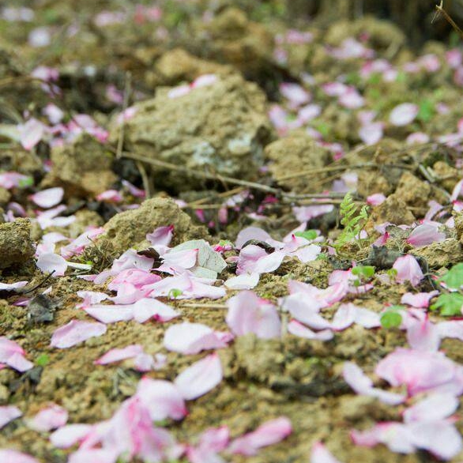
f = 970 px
Longest side of the small stone located at <200, 132> — how long (cm)? Tell me briefly. -> A ruler laid along the small stone located at <200, 132> would read about 6.9 centimeters.
Report the depth value at the small stone located at <200, 132>. [cm] Tell me briefly. -> In this image, the depth of the small stone located at <200, 132> is roughly 42.5 centimeters.
